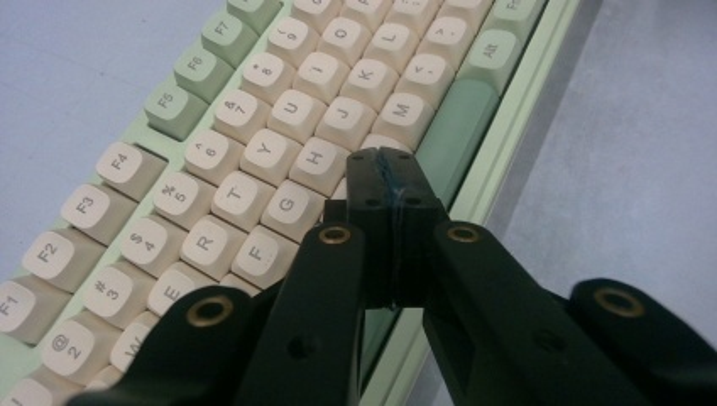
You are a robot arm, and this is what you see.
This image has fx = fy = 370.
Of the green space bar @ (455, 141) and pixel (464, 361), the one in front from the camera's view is pixel (464, 361).
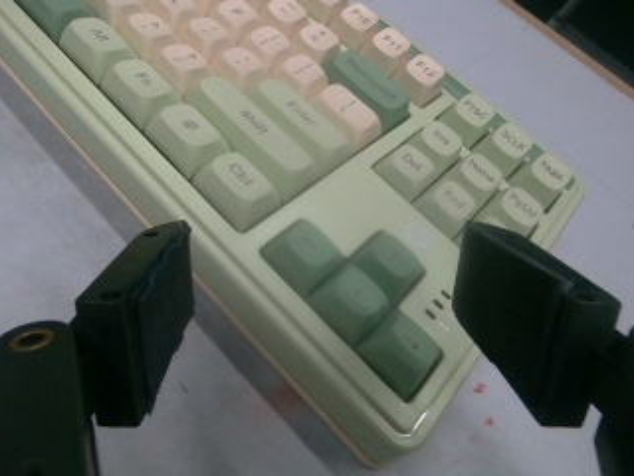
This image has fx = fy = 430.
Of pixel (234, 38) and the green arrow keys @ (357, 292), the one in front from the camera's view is the green arrow keys @ (357, 292).
